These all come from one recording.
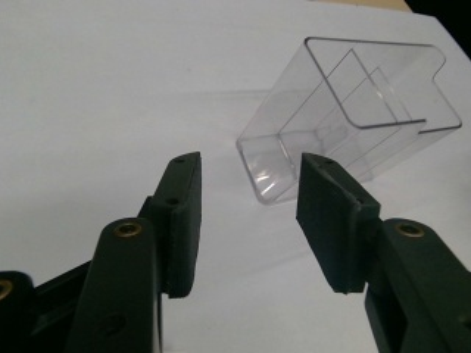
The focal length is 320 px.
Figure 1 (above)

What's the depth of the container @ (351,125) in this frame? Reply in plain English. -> Roughly 15.5 centimeters.
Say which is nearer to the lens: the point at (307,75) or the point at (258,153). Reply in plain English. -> That's the point at (307,75).
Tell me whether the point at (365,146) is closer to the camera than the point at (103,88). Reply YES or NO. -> YES
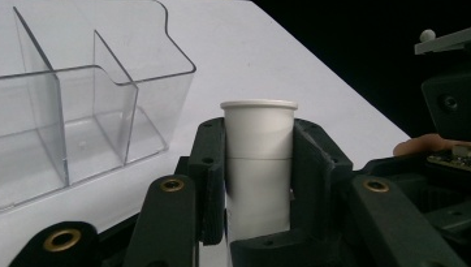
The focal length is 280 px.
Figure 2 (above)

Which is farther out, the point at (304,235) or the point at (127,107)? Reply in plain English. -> My answer is the point at (127,107).
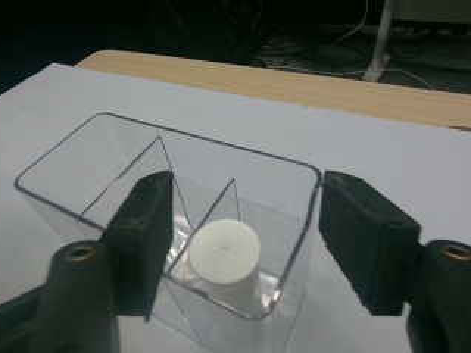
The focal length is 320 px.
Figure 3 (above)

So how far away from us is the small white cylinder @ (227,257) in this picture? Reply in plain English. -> The camera is 12.8 centimeters from the small white cylinder @ (227,257).
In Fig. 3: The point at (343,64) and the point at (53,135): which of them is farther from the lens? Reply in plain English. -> The point at (343,64).
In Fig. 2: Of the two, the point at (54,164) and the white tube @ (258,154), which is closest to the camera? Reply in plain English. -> Looks like the white tube @ (258,154).
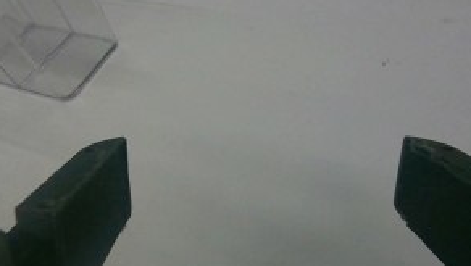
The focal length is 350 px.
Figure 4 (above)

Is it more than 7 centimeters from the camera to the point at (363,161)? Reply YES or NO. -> YES
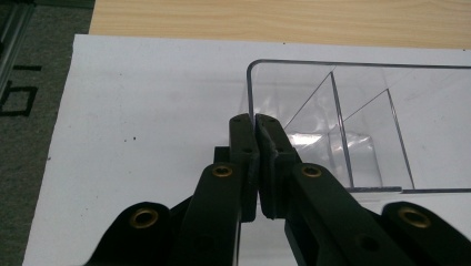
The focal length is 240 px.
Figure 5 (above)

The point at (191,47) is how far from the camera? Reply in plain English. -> The camera is 23.1 centimeters from the point at (191,47).
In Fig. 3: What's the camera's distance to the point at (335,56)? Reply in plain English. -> About 162.8 centimeters from the camera.
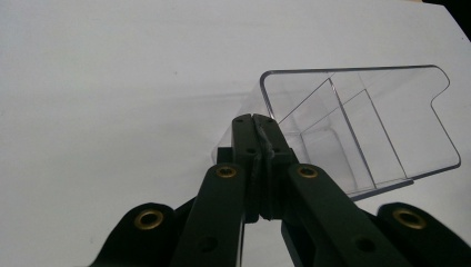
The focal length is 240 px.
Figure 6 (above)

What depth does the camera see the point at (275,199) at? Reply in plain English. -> Depth: 8.3 centimeters.
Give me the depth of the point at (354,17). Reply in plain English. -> The camera is 31.7 centimeters from the point at (354,17).
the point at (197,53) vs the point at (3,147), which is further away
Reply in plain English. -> The farther one is the point at (197,53).
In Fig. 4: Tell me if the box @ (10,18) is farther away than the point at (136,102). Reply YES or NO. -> NO
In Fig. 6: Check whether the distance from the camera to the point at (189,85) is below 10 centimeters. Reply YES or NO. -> NO
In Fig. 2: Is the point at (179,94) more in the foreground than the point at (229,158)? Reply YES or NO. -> NO
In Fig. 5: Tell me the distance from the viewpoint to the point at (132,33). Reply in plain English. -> Around 25.3 centimeters.
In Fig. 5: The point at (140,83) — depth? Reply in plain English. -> Roughly 21.4 centimeters.
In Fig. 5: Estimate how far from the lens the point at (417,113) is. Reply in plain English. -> It's about 22.8 centimeters away.
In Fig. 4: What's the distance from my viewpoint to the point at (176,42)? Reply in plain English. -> That's 23.4 centimeters.
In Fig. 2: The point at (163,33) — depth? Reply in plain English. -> It's roughly 20.1 centimeters from the lens.
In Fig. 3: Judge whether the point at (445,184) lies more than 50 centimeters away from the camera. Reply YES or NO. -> NO
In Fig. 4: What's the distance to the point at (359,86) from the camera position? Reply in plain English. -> The depth is 19.2 centimeters.
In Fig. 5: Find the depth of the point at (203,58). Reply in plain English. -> Its depth is about 22.8 centimeters.
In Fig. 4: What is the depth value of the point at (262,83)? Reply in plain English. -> The point at (262,83) sits about 20.2 centimeters away.
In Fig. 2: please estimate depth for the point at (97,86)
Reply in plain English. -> 14.3 centimeters, roughly.
